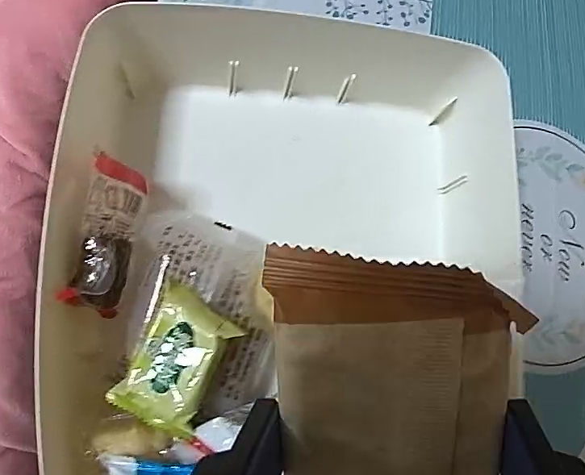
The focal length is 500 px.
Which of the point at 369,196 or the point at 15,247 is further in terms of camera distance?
the point at 15,247

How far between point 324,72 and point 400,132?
74 mm

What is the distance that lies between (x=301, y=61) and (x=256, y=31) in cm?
3.9

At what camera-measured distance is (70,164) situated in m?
0.24

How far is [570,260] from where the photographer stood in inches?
13.74

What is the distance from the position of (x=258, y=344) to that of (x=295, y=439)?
155mm

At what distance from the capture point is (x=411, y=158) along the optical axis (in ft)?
1.12

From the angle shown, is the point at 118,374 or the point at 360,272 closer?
the point at 360,272

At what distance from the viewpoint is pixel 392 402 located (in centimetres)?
10.3

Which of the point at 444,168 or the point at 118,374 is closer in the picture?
the point at 118,374

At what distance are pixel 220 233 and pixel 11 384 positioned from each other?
300 millimetres

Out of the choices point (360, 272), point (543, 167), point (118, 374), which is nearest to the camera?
point (360, 272)

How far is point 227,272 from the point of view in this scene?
26.5 centimetres

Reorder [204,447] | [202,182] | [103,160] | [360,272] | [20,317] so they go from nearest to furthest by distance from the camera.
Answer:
[360,272], [204,447], [103,160], [202,182], [20,317]

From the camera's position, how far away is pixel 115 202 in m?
0.26

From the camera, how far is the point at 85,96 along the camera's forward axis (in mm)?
250

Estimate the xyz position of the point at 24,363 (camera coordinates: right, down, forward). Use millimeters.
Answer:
(-267, 112, 424)

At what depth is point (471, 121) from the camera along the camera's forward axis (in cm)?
30.2

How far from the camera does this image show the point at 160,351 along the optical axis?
23.7 centimetres

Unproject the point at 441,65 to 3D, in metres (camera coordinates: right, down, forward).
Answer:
(0.089, -0.110, 0.289)

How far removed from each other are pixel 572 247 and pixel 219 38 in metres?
0.30

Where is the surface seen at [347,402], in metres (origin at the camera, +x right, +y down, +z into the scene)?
(0.012, 0.036, 0.106)
